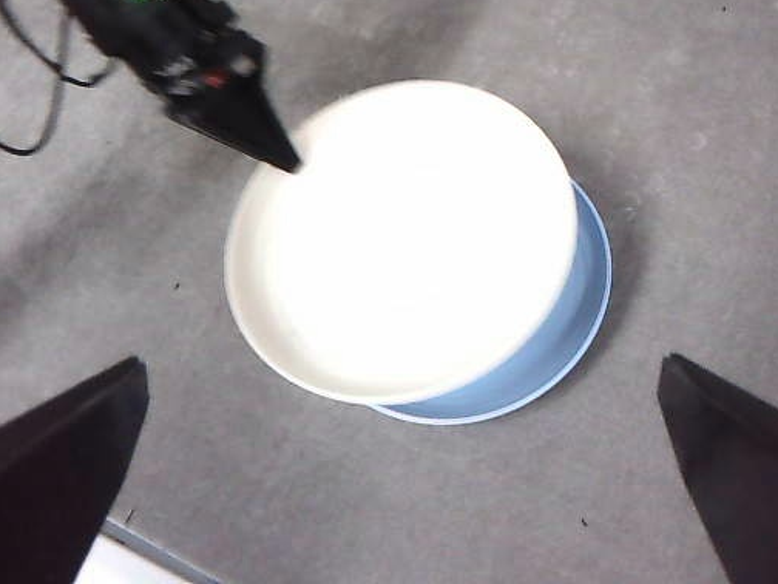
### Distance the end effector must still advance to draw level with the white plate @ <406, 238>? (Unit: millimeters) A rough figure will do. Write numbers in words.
two hundred fifty-four millimetres

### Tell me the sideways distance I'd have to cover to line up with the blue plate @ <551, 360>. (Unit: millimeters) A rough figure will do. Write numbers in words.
eighty-six millimetres right

